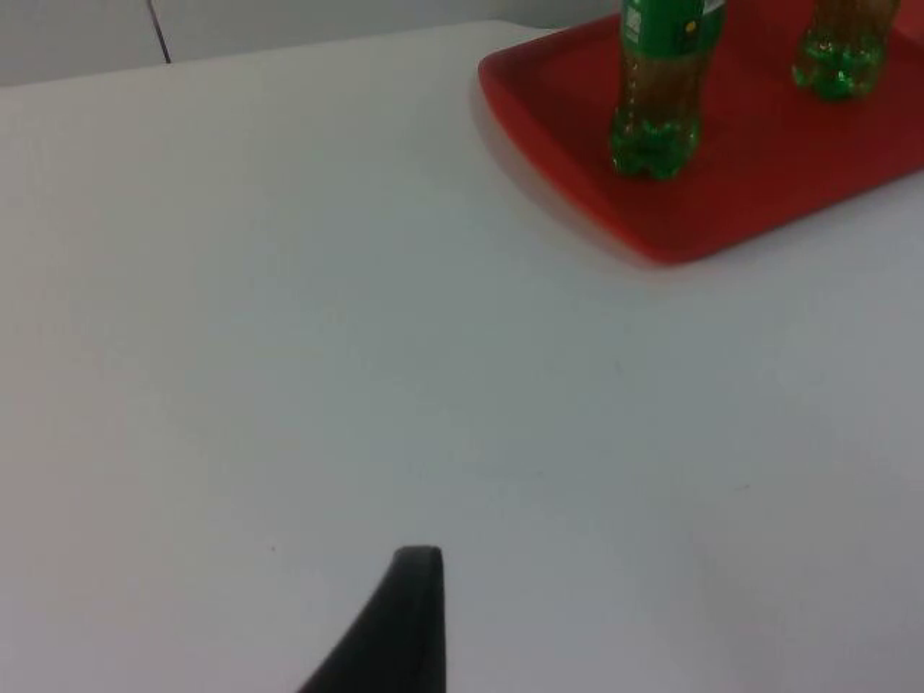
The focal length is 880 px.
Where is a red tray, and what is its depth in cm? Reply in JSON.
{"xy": [781, 155], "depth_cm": 62.3}
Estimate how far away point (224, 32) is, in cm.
71.3
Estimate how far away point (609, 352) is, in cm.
51.8
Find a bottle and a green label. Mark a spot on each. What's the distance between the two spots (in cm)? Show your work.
Bottle: pixel (842, 46), depth ≈ 63.8 cm
Green label: pixel (659, 28), depth ≈ 51.9 cm
Offset across the image ≈ 15.9 cm
Depth offset = 63.8 - 51.9 = 11.9 cm
Total distance = sqrt(offset across the image^2 + depth offset^2) = sqrt(15.9^2 + 11.9^2) = 19.9 cm
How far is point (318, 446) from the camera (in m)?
0.481
